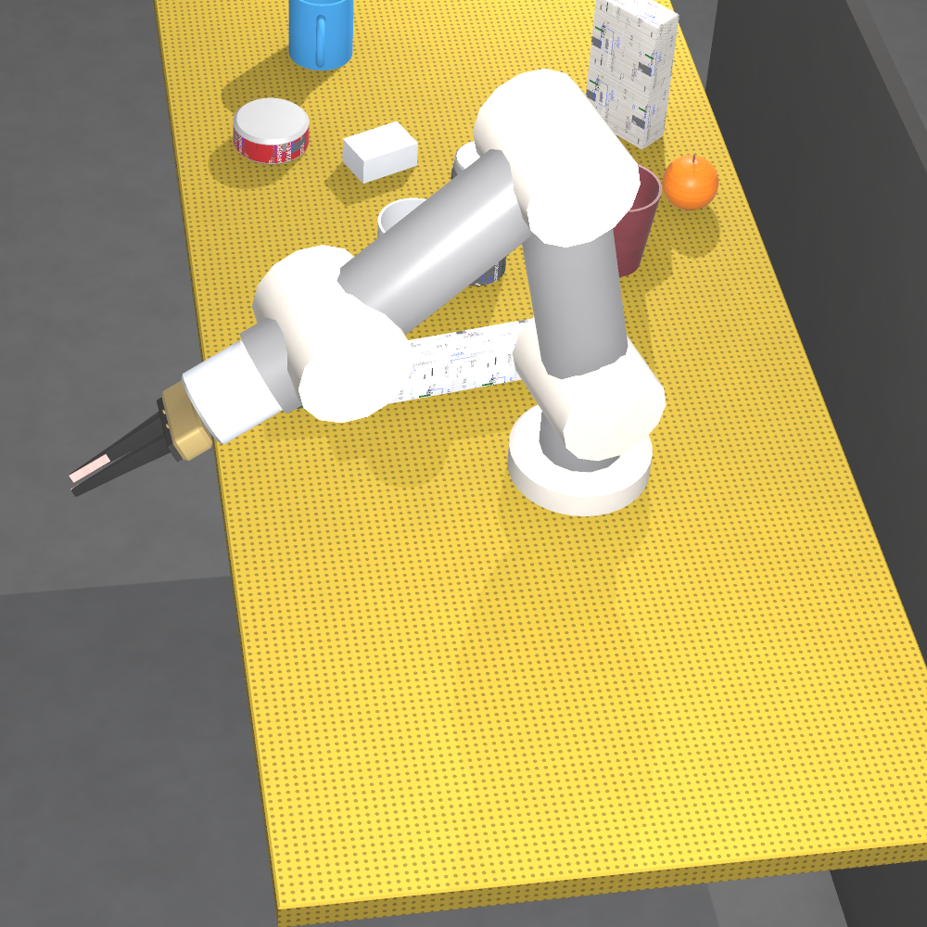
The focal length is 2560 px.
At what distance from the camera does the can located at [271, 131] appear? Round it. 284 cm.
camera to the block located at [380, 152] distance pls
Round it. 283 cm.
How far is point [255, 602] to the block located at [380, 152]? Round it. 66 cm.
